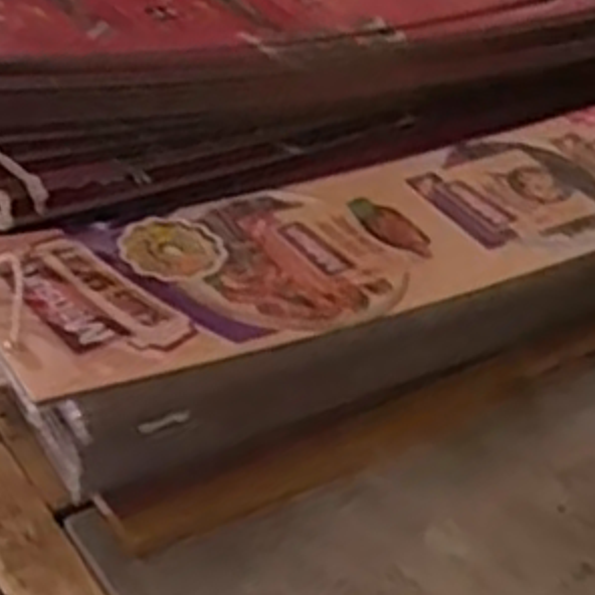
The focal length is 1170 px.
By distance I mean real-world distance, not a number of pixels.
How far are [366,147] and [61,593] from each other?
1.151ft

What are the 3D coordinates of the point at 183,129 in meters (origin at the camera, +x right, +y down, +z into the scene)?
(-0.065, -0.096, 0.665)

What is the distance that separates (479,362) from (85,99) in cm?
25.0

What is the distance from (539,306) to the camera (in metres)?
0.62

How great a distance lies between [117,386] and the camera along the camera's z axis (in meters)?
0.50

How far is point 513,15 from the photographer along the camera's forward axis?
786 millimetres

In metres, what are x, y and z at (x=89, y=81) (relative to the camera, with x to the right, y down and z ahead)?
(-0.111, -0.115, 0.621)

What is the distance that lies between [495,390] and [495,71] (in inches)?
10.42

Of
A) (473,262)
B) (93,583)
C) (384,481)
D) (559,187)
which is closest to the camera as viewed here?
(93,583)

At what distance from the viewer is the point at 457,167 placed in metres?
0.68

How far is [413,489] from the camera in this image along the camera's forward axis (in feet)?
1.80

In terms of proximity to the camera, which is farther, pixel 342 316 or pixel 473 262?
pixel 473 262

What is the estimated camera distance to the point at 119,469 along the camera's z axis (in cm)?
51.8

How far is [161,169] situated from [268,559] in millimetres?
246

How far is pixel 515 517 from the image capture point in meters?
0.54

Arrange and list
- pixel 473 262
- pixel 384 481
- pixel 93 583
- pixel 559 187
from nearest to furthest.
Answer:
pixel 93 583
pixel 384 481
pixel 473 262
pixel 559 187

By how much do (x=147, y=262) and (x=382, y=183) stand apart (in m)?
0.16

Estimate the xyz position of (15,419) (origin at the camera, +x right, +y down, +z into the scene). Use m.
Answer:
(-0.133, 0.057, 0.565)

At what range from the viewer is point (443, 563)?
52.0cm

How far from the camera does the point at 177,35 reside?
69.0 centimetres

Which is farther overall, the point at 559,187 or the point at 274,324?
the point at 559,187

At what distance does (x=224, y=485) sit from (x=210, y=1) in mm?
324

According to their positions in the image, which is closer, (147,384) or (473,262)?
(147,384)
